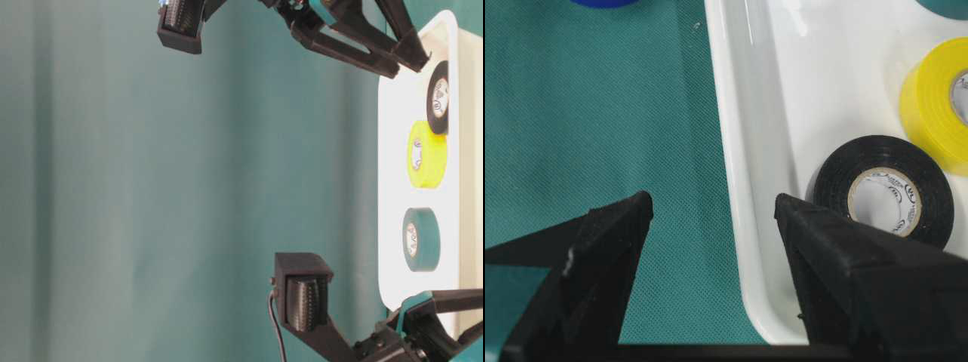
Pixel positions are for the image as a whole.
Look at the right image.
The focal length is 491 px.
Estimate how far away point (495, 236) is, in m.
0.242
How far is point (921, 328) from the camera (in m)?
0.079
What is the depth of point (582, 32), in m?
0.272
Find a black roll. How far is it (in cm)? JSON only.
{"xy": [878, 189], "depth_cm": 25.8}
